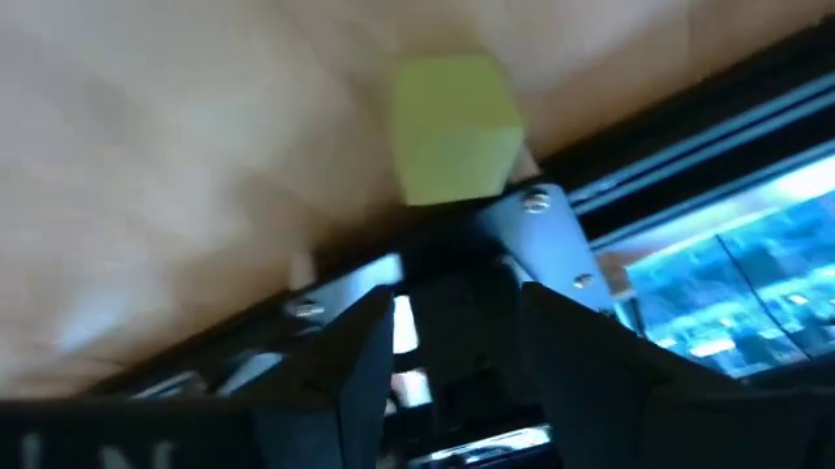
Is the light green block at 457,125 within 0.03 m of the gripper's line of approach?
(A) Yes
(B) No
(B)
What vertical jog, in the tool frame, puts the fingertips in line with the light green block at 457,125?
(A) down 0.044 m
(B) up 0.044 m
(B)
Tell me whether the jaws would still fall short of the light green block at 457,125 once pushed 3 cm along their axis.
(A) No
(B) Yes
(A)
